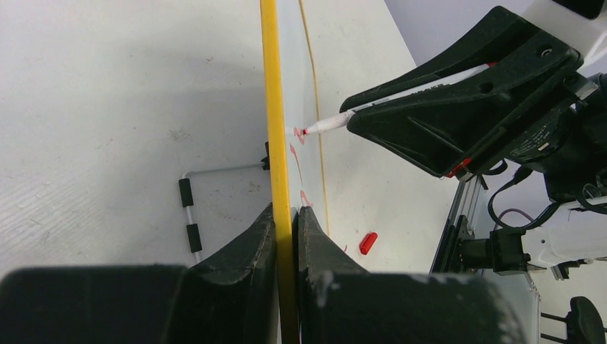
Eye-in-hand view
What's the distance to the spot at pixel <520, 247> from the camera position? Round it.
55 centimeters.
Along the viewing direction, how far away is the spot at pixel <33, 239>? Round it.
22 centimeters.
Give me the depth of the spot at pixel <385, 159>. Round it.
56 centimeters.
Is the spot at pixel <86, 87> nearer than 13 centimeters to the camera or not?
No.
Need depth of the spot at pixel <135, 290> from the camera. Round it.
3 centimeters.
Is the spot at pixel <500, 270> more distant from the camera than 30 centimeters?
Yes.
